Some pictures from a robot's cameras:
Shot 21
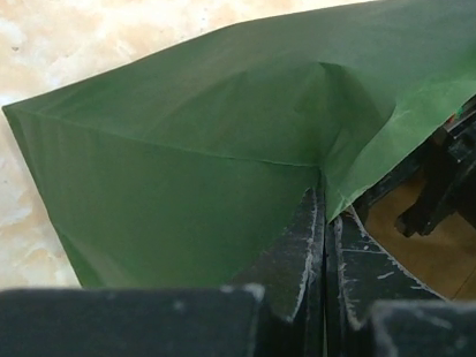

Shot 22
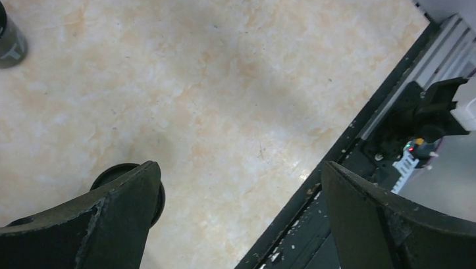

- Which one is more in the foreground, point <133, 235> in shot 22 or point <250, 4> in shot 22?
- point <133, 235> in shot 22
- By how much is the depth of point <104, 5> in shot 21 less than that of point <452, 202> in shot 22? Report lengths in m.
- 0.162 meters
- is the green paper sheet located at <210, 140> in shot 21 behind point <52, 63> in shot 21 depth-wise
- no
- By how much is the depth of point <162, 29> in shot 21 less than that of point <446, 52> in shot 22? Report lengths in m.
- 0.189 meters
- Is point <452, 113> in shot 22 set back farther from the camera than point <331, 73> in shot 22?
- no
